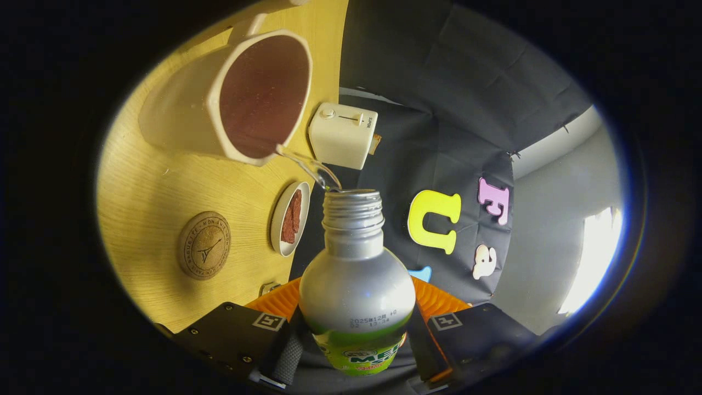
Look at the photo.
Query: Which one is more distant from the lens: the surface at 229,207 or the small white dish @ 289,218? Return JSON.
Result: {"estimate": "small white dish @ 289,218"}
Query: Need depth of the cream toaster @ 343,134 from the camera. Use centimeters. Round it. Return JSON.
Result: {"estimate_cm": 42}
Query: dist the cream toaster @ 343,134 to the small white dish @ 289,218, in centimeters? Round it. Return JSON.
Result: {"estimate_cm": 27}
